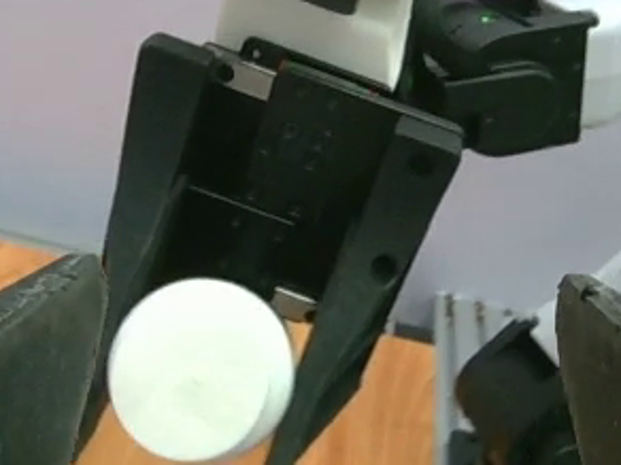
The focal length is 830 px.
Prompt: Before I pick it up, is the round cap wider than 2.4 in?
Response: no

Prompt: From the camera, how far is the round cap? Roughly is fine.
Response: 8 in

